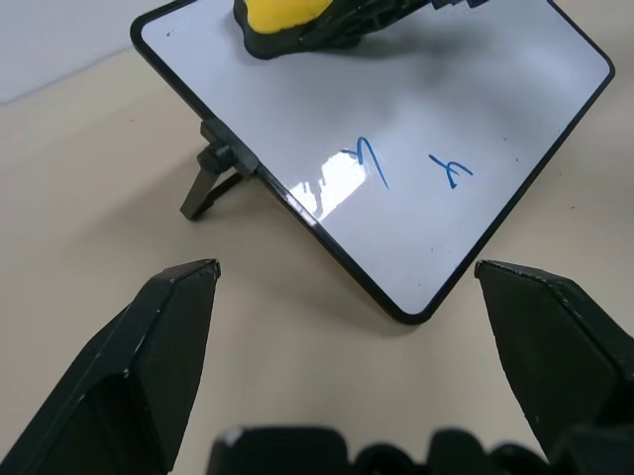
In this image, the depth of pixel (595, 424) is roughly 6.3 cm.
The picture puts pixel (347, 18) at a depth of 19.6 cm.
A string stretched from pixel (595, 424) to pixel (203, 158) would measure 16.3 cm.
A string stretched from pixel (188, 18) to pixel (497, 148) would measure 18.6 cm.
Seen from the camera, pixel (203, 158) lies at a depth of 17.6 cm.
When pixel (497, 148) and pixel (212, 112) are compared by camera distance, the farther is pixel (497, 148).
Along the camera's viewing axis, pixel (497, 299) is 9.6 cm out.
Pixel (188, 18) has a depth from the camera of 19.5 cm.
